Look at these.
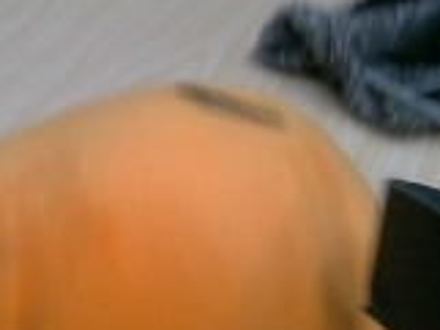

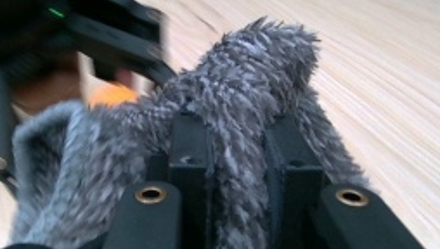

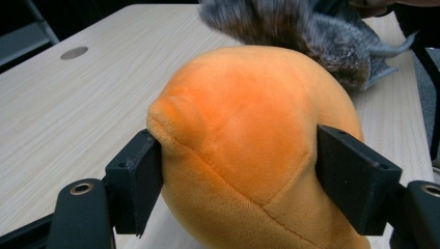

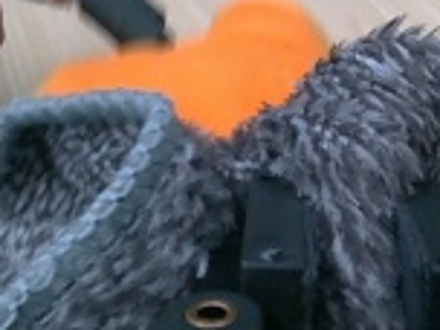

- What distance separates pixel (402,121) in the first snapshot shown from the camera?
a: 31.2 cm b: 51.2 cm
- a
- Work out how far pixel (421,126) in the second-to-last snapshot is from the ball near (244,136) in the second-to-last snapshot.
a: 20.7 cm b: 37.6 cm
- a
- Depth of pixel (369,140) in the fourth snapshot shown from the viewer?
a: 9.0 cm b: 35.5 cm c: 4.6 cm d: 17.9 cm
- a
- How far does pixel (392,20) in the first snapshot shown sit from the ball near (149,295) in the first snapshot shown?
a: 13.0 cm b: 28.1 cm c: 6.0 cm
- b
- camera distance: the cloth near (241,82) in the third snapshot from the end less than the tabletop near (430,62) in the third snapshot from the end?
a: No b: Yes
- b
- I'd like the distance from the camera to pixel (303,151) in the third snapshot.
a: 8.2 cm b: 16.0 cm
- a
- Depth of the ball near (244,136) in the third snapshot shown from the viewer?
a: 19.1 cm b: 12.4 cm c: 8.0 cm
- c
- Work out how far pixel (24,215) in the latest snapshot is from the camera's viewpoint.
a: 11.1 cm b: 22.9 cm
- a
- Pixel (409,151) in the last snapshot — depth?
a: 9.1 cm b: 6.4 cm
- a
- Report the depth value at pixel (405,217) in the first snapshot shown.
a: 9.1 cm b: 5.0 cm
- a
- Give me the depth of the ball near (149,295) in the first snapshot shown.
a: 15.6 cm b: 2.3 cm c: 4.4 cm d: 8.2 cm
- d
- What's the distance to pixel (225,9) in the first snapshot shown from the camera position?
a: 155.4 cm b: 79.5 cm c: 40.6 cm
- c
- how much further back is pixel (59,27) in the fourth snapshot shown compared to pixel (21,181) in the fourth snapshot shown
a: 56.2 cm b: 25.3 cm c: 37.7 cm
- b
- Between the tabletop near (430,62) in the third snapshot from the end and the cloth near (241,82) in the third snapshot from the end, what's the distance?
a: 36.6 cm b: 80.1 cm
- a
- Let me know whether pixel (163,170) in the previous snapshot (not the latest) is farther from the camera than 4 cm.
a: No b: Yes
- b
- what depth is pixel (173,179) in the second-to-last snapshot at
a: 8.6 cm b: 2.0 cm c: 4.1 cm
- a
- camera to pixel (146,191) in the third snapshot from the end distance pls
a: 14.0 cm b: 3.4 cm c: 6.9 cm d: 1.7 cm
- c
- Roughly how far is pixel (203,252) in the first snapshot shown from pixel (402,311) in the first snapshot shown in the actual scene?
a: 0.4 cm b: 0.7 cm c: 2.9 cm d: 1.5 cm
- c
